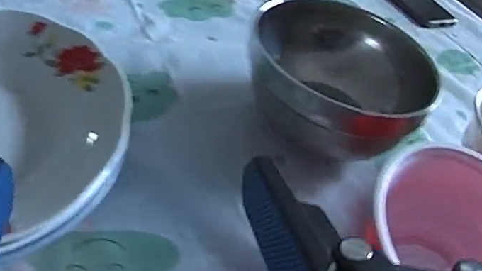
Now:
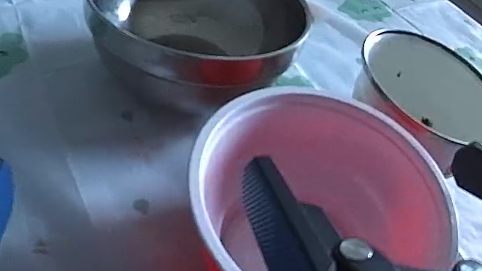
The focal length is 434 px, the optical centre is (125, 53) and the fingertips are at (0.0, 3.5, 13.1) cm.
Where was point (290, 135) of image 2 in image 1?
[430, 184]
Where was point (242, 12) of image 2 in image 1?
[381, 69]
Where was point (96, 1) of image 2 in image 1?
[265, 49]
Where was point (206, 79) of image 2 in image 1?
[360, 131]
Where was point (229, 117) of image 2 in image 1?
[393, 169]
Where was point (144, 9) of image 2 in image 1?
[299, 60]
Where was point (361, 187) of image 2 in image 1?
[480, 230]
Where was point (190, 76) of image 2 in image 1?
[343, 126]
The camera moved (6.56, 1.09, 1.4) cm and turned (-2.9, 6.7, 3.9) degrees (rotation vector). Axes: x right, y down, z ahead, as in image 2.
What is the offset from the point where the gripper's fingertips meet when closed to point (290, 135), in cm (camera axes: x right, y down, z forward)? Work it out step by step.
Same point in image 1: (430, 184)
Lens distortion: too large to triangulate
Estimated depth ≈ 18.5 cm
Right of the camera ≈ 7.5 cm
Down from the camera ≈ 3.7 cm
Offset = (right, down, depth) − fingertips = (7.5, 3.7, 18.5) − (0.0, 3.5, 13.1) = (7.5, 0.2, 5.4) cm
Is that point where the fingertips would close? no
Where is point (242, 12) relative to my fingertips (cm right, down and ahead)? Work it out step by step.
Same point in image 1: (381, 69)
Lens distortion: too large to triangulate
Estimated depth ≈ 26.5 cm
Right of the camera ≈ 7.3 cm
Down from the camera ≈ -2.6 cm
Offset = (right, down, depth) − fingertips = (7.3, -2.6, 26.5) − (0.0, 3.5, 13.1) = (7.3, -6.1, 13.4) cm
Is that point where the fingertips would close? no
